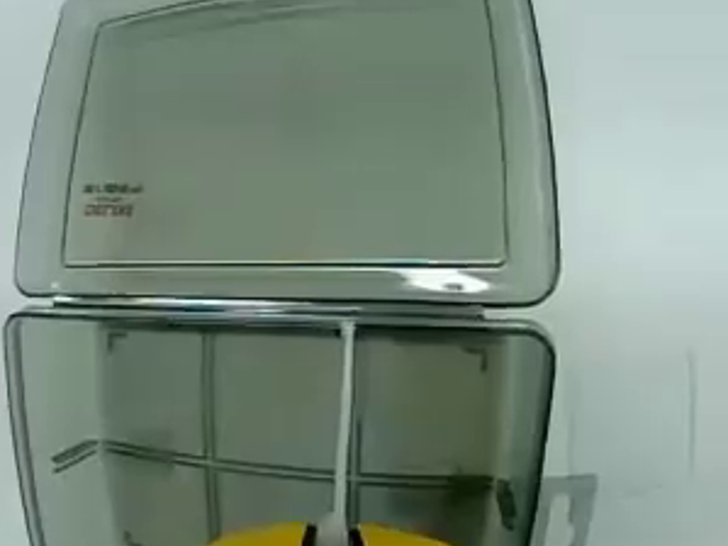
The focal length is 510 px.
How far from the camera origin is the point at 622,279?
0.520 feet

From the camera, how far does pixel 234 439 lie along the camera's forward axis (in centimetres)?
17.2

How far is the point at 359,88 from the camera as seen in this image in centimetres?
15.2

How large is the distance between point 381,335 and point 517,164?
7.0 cm

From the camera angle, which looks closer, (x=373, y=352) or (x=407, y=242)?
(x=407, y=242)

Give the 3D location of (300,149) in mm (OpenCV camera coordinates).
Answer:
(-19, -37, 152)

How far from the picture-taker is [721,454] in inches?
5.97

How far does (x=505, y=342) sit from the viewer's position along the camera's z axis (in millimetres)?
163

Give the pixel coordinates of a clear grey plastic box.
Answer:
(281,454)

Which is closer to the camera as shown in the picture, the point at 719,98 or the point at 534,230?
the point at 534,230

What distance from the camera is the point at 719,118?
6.03 inches

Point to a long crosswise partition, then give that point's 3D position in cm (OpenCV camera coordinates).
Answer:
(227,469), at (-4.9, 7.1, 17.2)

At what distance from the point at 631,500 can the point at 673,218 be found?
10.1cm

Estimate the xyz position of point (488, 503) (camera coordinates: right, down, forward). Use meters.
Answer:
(0.044, 0.078, 0.161)

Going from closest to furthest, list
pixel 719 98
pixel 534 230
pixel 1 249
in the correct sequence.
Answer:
pixel 534 230
pixel 719 98
pixel 1 249

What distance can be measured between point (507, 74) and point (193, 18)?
0.11m

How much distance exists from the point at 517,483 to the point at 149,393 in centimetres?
13.2

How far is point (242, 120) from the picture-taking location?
155 mm

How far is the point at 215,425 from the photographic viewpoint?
0.566 ft
